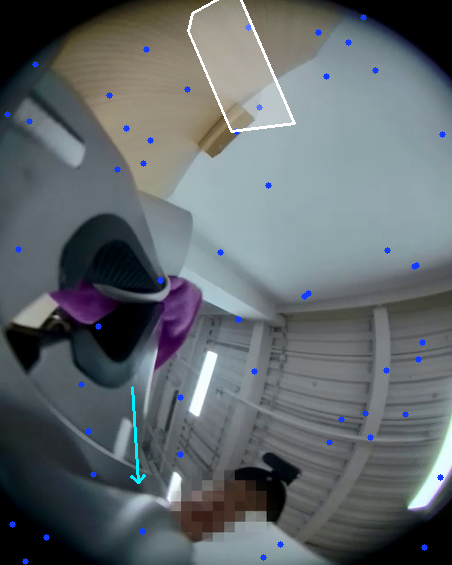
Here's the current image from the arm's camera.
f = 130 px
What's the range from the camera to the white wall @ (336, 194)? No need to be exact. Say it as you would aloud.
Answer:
Forty-six centimetres.
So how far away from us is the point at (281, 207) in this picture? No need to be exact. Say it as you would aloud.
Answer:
Sixty-three centimetres.
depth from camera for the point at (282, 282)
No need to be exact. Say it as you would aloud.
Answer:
One hundred twenty-five centimetres.
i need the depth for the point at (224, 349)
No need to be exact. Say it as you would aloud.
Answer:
Two hundred fifty-seven centimetres.
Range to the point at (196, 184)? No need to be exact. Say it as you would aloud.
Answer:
Sixty-one centimetres.
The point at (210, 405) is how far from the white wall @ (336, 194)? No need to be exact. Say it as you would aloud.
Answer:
Three hundred twenty-five centimetres.
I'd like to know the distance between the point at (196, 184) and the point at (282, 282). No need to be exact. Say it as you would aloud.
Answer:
One hundred eight centimetres.
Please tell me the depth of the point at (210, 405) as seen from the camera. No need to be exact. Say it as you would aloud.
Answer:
Two hundred six centimetres.
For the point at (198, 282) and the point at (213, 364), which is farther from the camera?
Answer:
The point at (213, 364).
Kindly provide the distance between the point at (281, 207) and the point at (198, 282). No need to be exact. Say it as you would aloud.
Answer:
Eighty-six centimetres.
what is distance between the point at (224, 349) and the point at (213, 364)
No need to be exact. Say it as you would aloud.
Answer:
Seventy-five centimetres.
